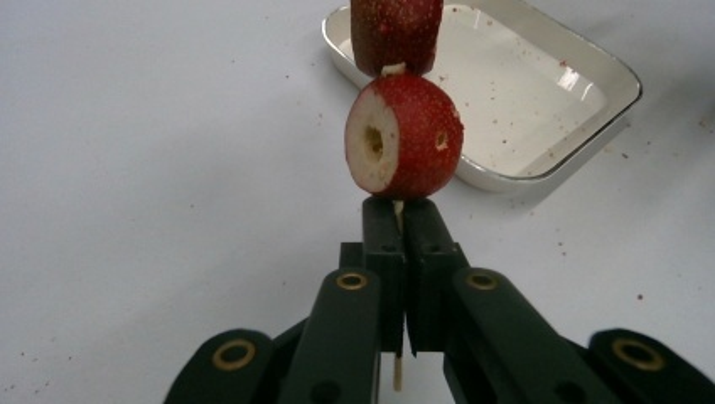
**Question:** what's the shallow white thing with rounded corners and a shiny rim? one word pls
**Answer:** Tray

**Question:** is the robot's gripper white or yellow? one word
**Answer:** Black

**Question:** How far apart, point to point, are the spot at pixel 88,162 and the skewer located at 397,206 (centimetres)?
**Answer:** 14.3 cm

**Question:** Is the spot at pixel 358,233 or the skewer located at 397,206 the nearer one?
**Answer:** The skewer located at 397,206

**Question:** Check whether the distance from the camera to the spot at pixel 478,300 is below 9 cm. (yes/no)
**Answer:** Yes

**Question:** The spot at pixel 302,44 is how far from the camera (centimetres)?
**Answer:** 22.1 cm

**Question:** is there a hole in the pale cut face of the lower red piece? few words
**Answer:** Yes, near its middle

